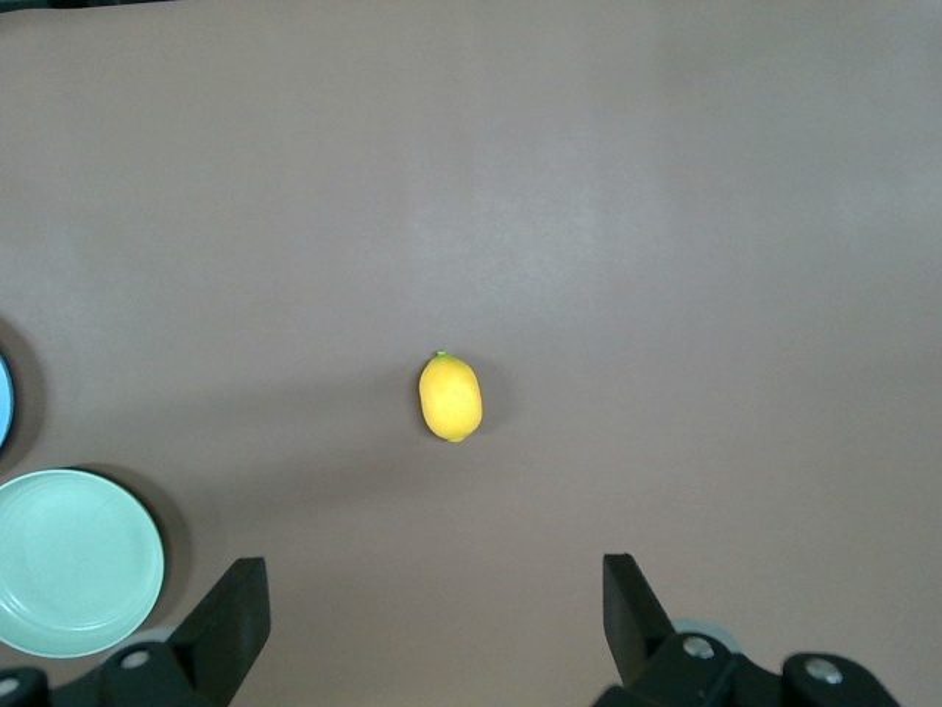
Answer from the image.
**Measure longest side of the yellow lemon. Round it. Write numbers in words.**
Nine centimetres

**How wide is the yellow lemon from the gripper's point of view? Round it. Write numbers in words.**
Six centimetres

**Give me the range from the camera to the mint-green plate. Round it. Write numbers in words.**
Fifty-eight centimetres

